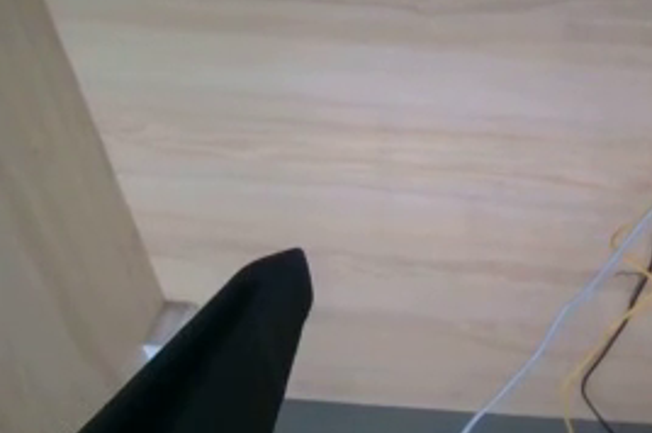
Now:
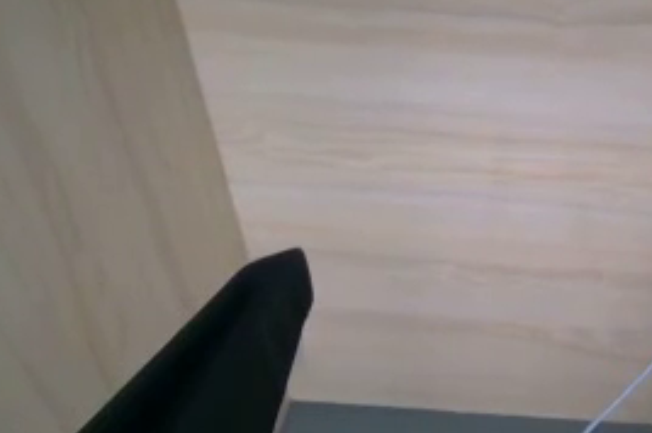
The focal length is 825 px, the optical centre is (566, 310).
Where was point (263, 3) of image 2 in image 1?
out of view
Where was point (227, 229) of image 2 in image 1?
[117, 220]
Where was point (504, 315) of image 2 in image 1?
[405, 306]
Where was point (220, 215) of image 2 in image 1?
[106, 205]
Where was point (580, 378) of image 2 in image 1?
[489, 371]
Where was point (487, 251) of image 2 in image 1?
[380, 242]
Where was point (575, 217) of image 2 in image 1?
[463, 208]
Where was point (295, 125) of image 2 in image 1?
[173, 114]
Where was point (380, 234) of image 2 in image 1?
[272, 225]
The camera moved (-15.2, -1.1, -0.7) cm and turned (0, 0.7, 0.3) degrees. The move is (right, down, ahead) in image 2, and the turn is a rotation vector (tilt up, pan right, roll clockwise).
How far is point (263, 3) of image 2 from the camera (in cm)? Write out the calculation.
In image 1: out of view, so can't triangulate
Depth by eye ≈ 84.3 cm
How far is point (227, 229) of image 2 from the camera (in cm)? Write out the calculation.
In image 1: (117, 220)
Lens distortion: small
Without the rotation = (117, 220) rotated by (0, -0.7, -0.3) degrees = (103, 222)
Parallax in x = 103 - 227 = -124 px
Pixels from centre = 103 - 566 = -463 px
Depth = (focal length * move right - pixels from centre * move ahead) / parallax = (825 * (-15.2) - (-463) * (-0.7)) / (-124) = (-12540 - 324.1) / (-124) = -12864.1 / (-124) = 103.7 cm
